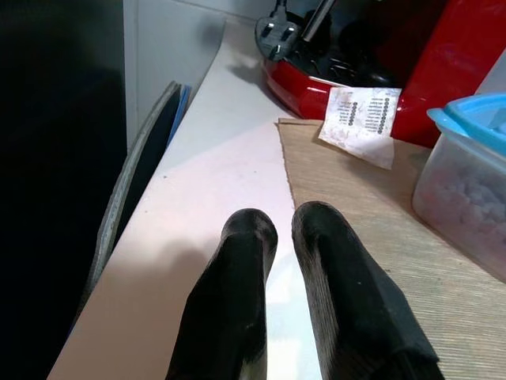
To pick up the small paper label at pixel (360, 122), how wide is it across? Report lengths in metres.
0.071 m.

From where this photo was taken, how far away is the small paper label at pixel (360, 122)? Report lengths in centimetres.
33.5 cm.

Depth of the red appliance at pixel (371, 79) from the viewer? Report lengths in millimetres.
360 mm.

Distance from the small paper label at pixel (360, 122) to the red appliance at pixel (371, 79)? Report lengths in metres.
0.062 m.

